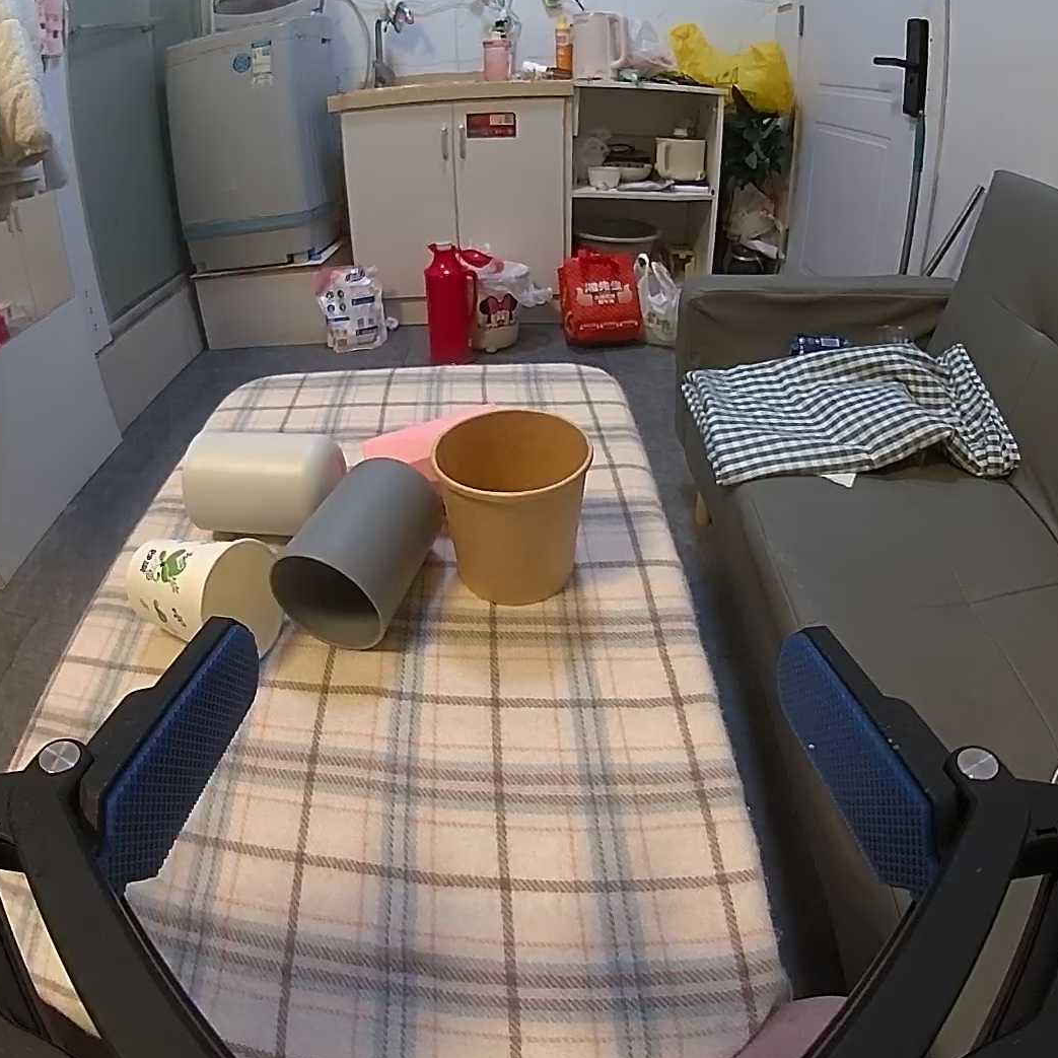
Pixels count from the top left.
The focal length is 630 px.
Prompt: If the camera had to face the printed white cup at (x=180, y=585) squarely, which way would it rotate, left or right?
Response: left

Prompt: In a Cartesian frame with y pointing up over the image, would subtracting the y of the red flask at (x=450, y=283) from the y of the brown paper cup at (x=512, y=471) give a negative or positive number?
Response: negative

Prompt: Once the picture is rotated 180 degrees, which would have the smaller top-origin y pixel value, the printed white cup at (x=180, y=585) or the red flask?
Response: the printed white cup

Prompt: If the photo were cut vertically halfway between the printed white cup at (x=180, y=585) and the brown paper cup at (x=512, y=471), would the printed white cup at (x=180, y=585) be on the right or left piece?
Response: left

